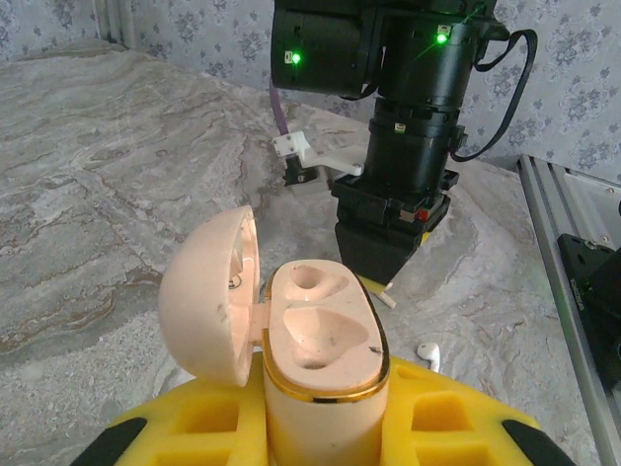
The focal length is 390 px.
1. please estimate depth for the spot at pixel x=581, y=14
~49.3 cm
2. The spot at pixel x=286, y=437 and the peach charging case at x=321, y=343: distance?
~1.6 cm
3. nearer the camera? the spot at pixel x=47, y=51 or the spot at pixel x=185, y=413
the spot at pixel x=185, y=413
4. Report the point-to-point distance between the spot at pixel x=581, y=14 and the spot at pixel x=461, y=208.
~30.0 cm
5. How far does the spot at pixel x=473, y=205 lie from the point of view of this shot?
~47.9 cm
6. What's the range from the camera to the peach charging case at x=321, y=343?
~7.0 cm
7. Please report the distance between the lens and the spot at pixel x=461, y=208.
~46.9 cm
